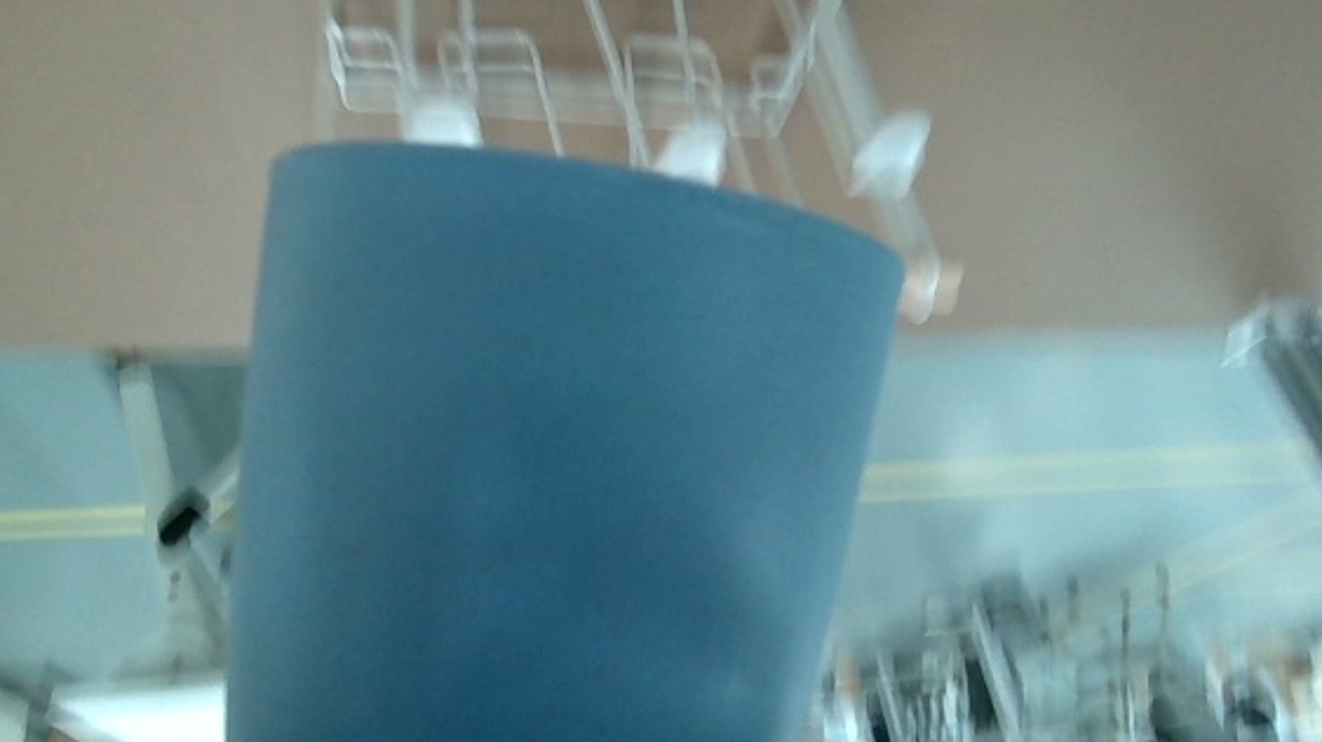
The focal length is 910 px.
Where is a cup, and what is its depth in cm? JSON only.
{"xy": [550, 564], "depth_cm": 8.1}
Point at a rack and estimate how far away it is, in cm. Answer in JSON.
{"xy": [592, 24], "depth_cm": 43.3}
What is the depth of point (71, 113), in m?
0.439
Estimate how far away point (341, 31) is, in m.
0.417
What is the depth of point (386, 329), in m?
0.080
